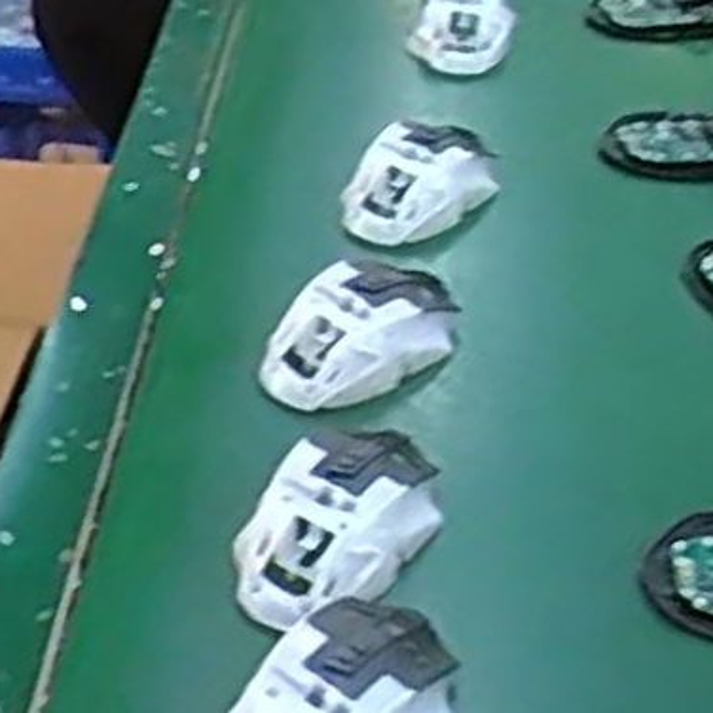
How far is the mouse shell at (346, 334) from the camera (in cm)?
68.0
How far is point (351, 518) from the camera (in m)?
0.570
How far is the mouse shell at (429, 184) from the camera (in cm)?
77.9
